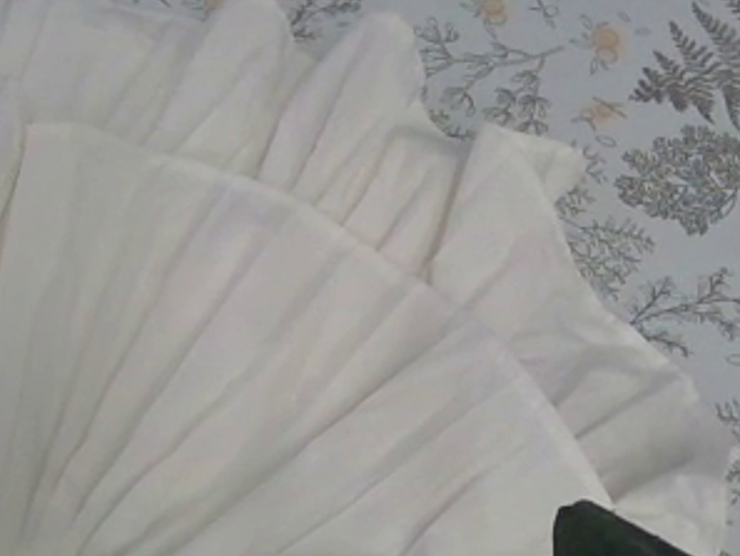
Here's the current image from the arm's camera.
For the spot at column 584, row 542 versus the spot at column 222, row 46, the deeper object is the spot at column 222, row 46.
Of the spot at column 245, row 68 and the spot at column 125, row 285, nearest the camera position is the spot at column 125, row 285.
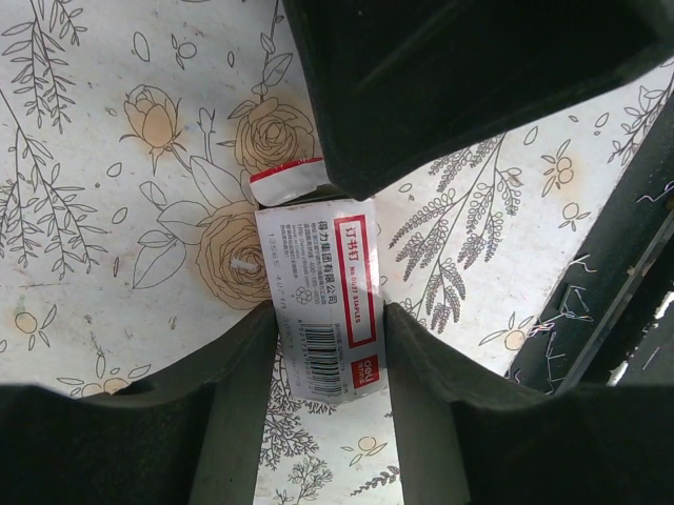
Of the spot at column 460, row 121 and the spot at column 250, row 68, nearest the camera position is the spot at column 460, row 121.
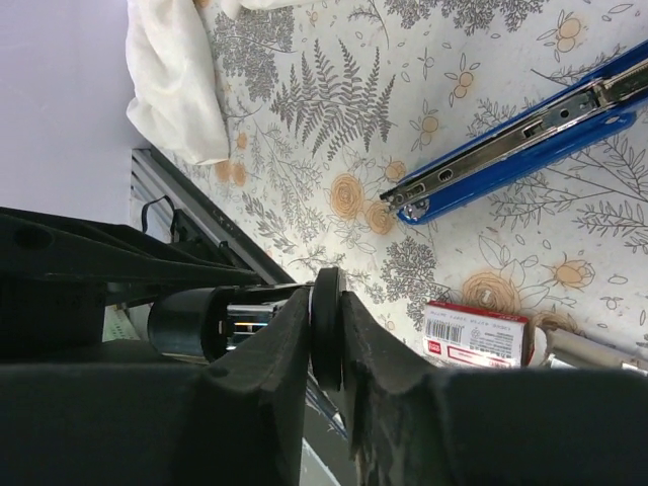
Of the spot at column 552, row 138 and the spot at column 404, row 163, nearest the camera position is the spot at column 552, row 138.
